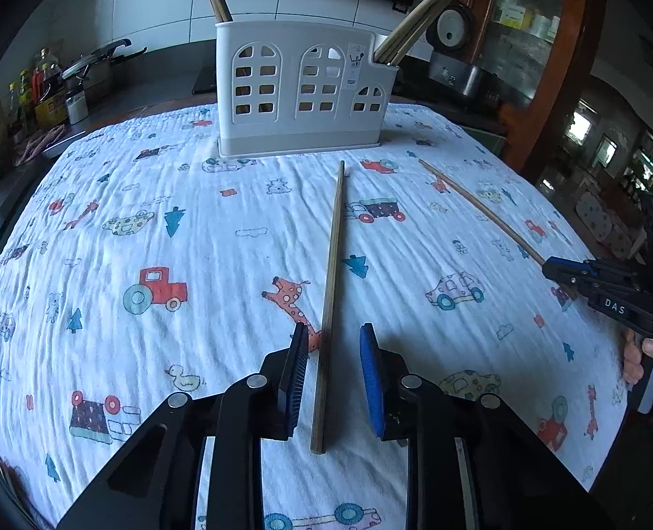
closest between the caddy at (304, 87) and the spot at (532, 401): the spot at (532, 401)
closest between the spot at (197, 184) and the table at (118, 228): the table at (118, 228)
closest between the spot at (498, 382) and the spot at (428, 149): the spot at (498, 382)
